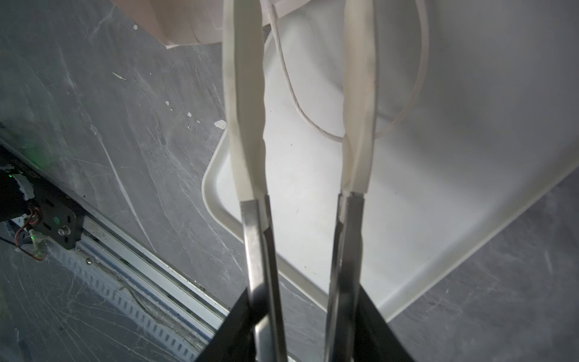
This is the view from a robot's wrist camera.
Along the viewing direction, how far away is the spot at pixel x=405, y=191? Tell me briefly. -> Roughly 16.9 cm.
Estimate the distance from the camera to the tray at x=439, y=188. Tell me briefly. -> It's 16.2 cm away.
